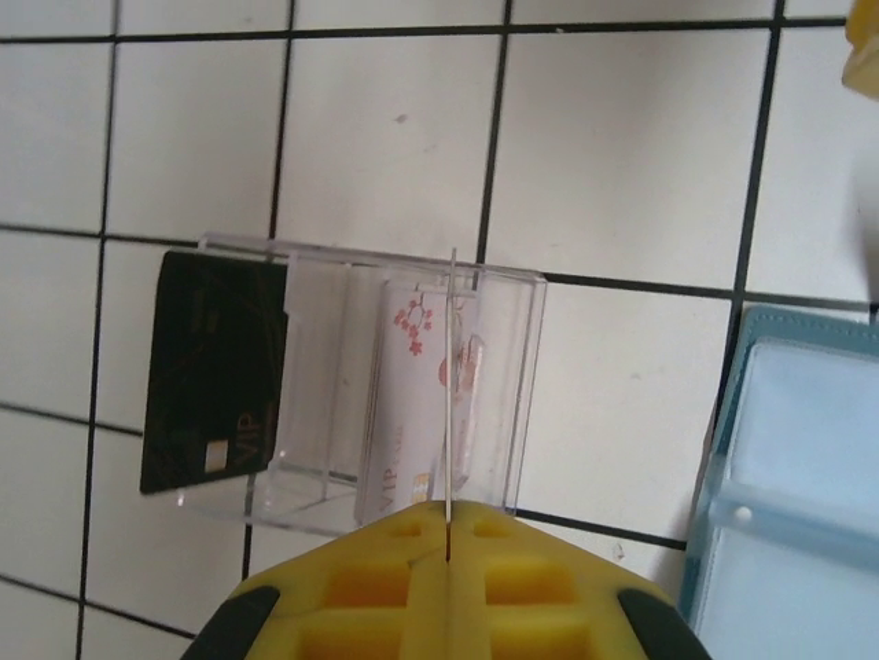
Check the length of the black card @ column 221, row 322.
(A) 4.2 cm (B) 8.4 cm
B
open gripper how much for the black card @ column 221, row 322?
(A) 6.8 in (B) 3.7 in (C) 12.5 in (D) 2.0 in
D
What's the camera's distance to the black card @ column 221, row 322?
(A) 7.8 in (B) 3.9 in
A
